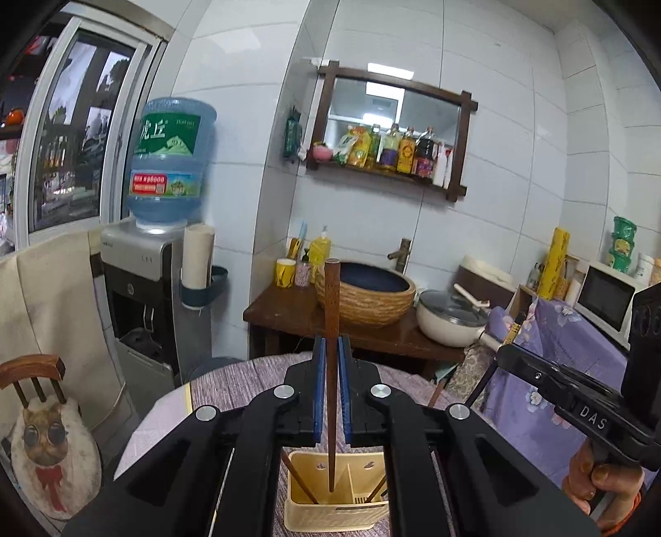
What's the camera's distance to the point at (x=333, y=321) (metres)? Approximately 0.117 metres.
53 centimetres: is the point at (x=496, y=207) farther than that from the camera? Yep.
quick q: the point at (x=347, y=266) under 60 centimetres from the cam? Nope.
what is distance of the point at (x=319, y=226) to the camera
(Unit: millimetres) Approximately 1171 millimetres.
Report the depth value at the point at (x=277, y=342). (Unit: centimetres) Approximately 85.7 centimetres.
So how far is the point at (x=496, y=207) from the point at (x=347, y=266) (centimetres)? Approximately 82.0 centimetres.
